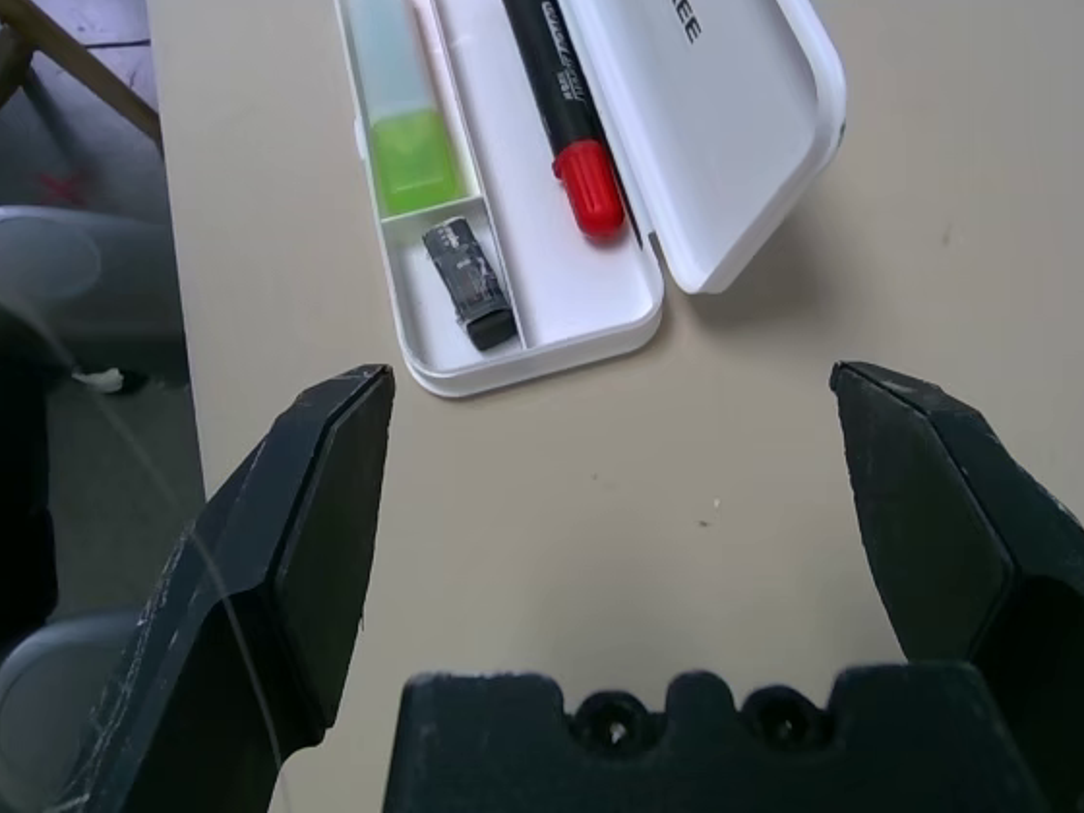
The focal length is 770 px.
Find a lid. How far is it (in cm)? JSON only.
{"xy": [711, 59], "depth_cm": 22.0}
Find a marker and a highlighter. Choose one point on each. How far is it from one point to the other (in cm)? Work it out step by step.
Marker: at (570, 115), depth ≈ 26.7 cm
Highlighter: at (409, 144), depth ≈ 26.7 cm
Gap across the image ≈ 5.7 cm
Depth gap = 26.7 - 26.7 = 0.0 cm
Straight-line distance = √(gap across the image² + depth gap²) = √(5.7² + 0.0²) = 5.7 cm
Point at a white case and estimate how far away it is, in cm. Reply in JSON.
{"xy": [724, 120], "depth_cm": 21.6}
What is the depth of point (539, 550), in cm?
22.3
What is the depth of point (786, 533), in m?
0.221
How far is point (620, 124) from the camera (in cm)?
26.4
